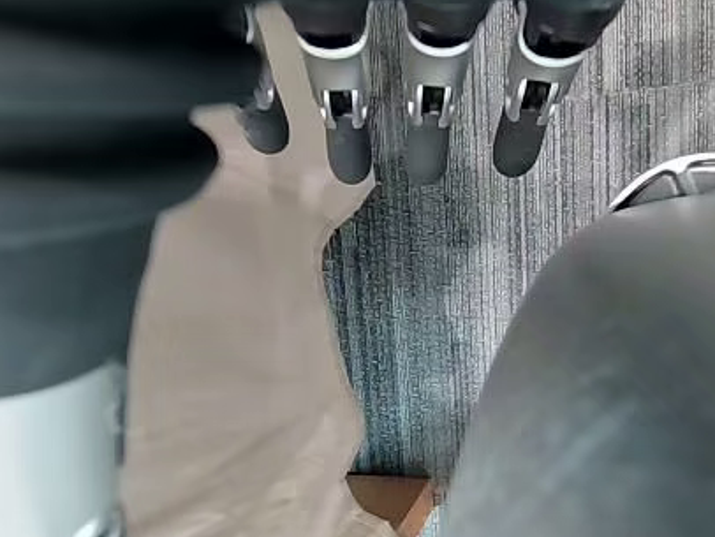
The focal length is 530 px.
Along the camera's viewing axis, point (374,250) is 671 mm out.
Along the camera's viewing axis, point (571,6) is 79 mm out.
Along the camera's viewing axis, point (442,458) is 671 mm out.
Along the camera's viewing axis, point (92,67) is 52 mm out.
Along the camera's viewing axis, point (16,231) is 54 mm out.
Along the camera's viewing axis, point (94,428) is 70 mm out.
